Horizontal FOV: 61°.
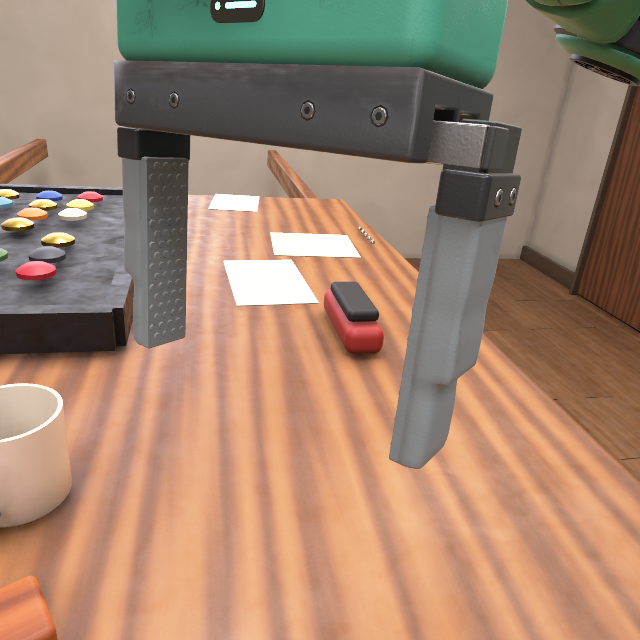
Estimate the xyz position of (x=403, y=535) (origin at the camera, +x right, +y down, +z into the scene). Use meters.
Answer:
(0.078, 0.201, 0.506)

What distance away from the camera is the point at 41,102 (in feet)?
9.48

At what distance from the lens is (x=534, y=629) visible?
0.43 m

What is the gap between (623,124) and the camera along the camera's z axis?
2.89 m

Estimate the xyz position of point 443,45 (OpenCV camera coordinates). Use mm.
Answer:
(27, -61, 120)

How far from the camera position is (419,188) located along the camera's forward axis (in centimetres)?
352.6

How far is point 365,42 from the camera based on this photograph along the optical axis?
0.402ft

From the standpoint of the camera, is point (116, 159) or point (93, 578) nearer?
point (93, 578)

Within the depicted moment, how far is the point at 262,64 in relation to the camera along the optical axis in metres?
0.14

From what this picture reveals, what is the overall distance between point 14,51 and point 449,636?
3.30 metres

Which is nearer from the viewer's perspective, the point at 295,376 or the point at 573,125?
the point at 295,376

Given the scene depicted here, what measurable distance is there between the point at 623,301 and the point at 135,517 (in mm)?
3033

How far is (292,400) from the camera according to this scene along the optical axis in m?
0.70

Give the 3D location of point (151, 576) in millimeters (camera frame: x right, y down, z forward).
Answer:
(-138, 211, 446)

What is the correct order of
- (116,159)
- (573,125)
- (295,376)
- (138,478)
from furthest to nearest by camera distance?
(573,125) > (116,159) > (295,376) > (138,478)

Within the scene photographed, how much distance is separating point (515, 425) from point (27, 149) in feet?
8.42

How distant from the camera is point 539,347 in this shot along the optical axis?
2600 mm

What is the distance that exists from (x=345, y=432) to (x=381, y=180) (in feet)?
9.87

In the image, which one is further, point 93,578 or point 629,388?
point 629,388

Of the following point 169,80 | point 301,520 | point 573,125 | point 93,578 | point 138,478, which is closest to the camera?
point 169,80

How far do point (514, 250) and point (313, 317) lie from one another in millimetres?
3286

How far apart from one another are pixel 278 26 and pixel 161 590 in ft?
1.42

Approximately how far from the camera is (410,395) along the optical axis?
151mm
